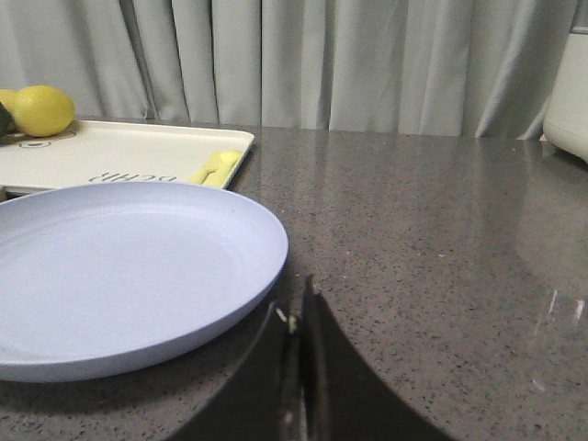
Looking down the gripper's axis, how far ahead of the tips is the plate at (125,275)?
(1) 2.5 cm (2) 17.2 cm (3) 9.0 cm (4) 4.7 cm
2
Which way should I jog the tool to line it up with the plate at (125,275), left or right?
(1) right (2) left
2
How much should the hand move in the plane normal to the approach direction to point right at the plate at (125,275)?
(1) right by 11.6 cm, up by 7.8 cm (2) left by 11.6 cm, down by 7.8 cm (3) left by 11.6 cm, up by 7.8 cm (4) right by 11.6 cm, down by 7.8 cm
2
